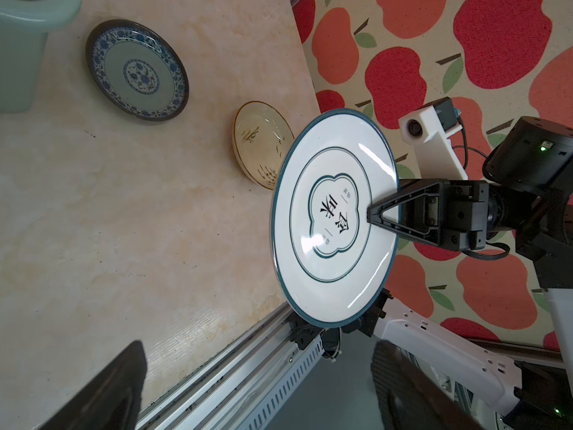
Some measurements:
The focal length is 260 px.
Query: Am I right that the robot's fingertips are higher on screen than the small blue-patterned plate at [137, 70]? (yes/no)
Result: No.
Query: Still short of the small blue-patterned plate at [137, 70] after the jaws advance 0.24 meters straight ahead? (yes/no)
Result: yes
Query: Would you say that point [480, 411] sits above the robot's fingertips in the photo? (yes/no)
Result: No.
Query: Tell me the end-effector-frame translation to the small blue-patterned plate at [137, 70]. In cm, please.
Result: Go 18.8 centimeters to the left, 7.5 centimeters up and 39.9 centimeters forward.
